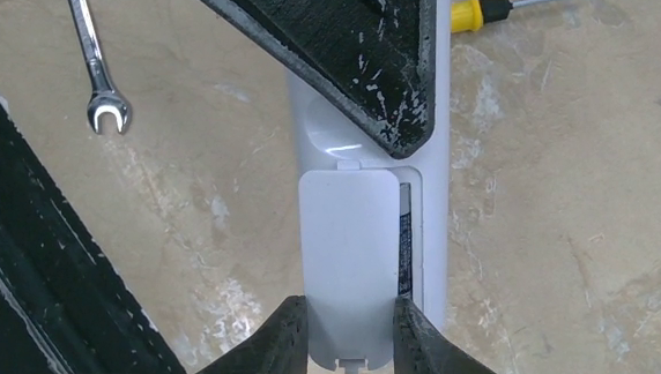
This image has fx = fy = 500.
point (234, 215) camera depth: 303 millimetres
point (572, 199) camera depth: 292 millimetres
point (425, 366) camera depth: 86 millimetres
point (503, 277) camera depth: 293 millimetres
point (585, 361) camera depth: 289 millimetres
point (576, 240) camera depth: 291 millimetres
